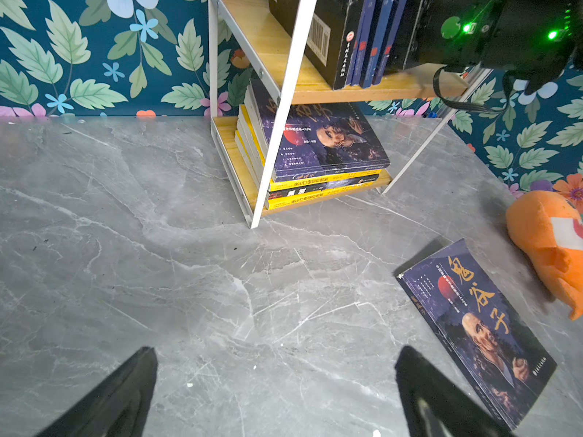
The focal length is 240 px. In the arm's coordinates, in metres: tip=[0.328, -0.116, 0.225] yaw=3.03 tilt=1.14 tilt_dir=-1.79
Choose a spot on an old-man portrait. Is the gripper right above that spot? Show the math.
Old-man portrait: pixel (480, 325)
Where the gripper would land: (227, 402)
Offset right in the image: about 0.365 m
Offset up in the image: about 0.089 m
Image right, in the arm's axes = (cos(yaw), sin(yaw)) = (cos(3.03), sin(3.03)) = (-0.994, 0.111)
Image up, in the arm's axes = (-sin(yaw), cos(yaw)) = (-0.111, -0.994)
Move = offset right * image right + offset up * image up = 0.365 * (-0.994, 0.111) + 0.089 * (-0.111, -0.994) = (-0.373, -0.048) m
Goal = tip + move = (0.328, -0.116) + (-0.373, -0.048) = (-0.045, -0.164) m
Length of the move = sqrt((-0.373)^2 + (-0.048)^2) = 0.376 m
Lined up (within 0.02 m)? 0.376 >= 0.02, so no
